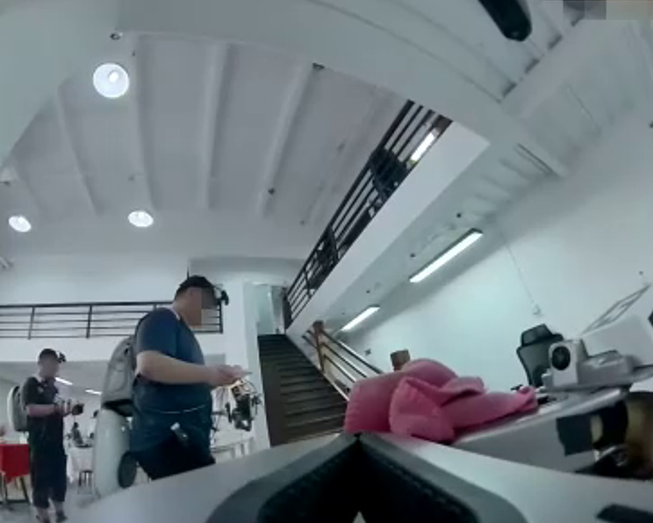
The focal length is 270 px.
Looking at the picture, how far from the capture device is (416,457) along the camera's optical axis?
7.0cm

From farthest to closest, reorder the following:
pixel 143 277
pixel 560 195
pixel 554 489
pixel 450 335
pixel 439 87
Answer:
1. pixel 143 277
2. pixel 450 335
3. pixel 560 195
4. pixel 439 87
5. pixel 554 489

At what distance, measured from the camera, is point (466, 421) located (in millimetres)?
107

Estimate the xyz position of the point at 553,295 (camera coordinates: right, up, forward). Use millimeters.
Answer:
(2376, -280, 2277)

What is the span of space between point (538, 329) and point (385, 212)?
2.128 m

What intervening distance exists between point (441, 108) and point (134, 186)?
5351mm

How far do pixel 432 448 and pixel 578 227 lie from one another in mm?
3237

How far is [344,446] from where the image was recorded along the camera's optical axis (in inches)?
3.34

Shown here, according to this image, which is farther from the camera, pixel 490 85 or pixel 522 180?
pixel 522 180

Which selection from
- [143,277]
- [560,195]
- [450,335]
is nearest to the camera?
[560,195]

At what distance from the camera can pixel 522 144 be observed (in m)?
1.882

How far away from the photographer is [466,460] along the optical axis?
6.3cm

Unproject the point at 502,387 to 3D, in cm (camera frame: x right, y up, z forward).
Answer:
(213.1, -147.8, 262.8)

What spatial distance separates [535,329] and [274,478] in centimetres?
326.1

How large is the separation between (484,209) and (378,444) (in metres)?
3.487

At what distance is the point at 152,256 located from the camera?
559.6 centimetres

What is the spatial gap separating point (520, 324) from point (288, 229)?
5.214 metres

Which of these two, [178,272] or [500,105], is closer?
[500,105]

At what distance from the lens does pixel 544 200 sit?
2.451m

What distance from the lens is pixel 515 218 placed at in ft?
9.061

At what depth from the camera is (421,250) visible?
11.425ft

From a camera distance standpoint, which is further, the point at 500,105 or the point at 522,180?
the point at 522,180

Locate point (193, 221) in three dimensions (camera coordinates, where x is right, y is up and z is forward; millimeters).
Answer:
(-2988, 943, 5958)
